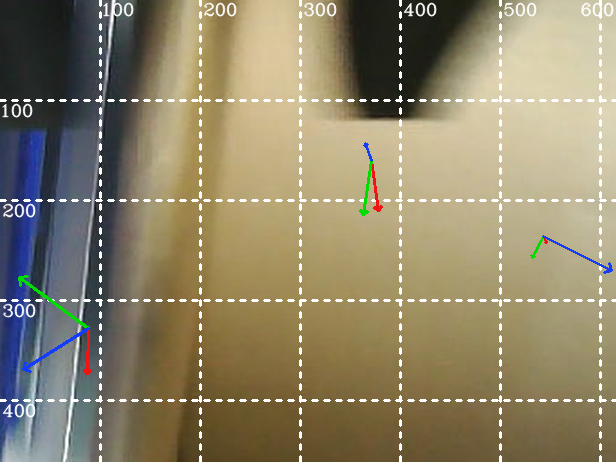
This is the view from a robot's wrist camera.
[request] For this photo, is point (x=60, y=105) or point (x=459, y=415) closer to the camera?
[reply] point (x=60, y=105)
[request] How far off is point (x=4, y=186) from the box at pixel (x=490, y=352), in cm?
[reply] 18.3
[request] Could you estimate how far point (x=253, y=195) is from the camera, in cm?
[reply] 29.9
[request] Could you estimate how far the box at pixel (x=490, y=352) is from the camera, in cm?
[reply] 33.4
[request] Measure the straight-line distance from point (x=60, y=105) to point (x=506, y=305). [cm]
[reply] 24.9
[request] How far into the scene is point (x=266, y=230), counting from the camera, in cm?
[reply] 30.5
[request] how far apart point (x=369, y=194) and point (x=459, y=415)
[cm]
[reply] 9.5
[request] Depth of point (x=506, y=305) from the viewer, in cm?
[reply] 33.0
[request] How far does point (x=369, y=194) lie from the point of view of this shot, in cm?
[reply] 30.9
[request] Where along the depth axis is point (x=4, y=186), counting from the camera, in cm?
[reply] 30.1
